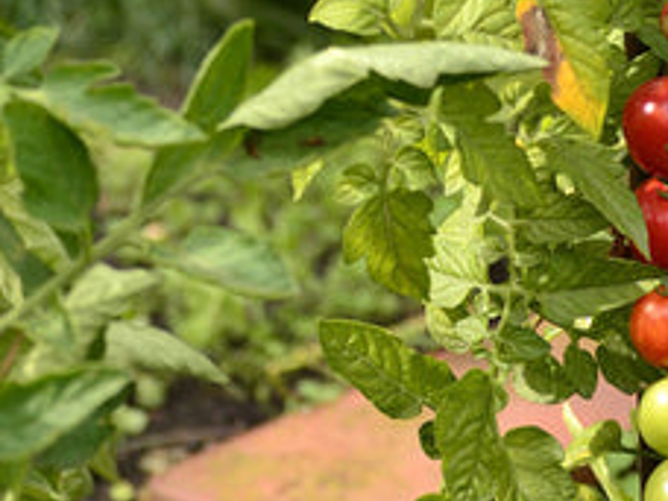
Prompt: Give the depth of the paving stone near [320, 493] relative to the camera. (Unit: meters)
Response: approx. 1.385 m

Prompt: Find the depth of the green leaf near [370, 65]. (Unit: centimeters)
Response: approx. 72.5 cm

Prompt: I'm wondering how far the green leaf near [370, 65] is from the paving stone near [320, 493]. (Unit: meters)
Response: approx. 0.698 m

